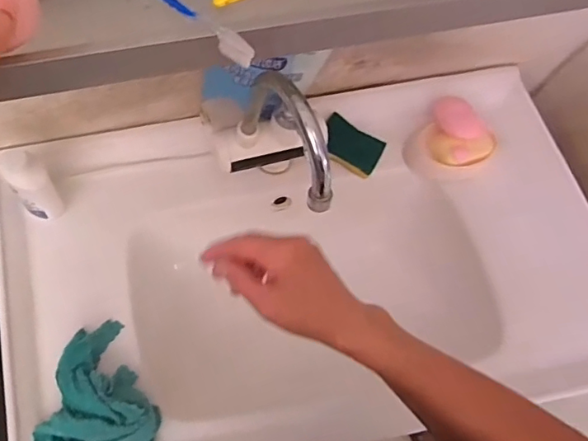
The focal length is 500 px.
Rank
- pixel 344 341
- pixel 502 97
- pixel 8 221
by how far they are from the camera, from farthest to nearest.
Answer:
1. pixel 502 97
2. pixel 8 221
3. pixel 344 341

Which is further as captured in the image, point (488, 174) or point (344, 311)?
point (488, 174)

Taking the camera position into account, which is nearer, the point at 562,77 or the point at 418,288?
the point at 418,288

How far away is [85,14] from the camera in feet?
1.402

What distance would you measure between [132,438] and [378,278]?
16.16 inches

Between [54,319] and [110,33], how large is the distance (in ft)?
1.218

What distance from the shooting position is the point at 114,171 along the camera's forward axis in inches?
26.39

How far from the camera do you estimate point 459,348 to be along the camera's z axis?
734 millimetres

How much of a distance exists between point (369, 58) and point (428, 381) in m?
0.481

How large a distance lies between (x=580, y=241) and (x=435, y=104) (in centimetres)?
26.4

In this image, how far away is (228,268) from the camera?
16.46 inches

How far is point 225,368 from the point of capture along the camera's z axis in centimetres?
74.1

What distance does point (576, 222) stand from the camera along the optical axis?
2.505 ft

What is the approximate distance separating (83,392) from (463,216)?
1.857ft

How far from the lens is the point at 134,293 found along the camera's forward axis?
0.672 m

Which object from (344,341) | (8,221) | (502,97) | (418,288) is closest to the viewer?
(344,341)

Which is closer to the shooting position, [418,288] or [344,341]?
[344,341]

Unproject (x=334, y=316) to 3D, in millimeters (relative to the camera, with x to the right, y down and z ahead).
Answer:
(29, 77, 410)

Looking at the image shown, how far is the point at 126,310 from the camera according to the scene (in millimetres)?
626

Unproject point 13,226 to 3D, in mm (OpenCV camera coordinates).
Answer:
(-376, 8, 607)

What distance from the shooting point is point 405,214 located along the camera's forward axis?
0.769 m

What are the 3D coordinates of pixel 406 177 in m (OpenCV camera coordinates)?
(0.156, -0.062, 0.779)

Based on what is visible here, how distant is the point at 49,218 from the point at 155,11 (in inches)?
13.05
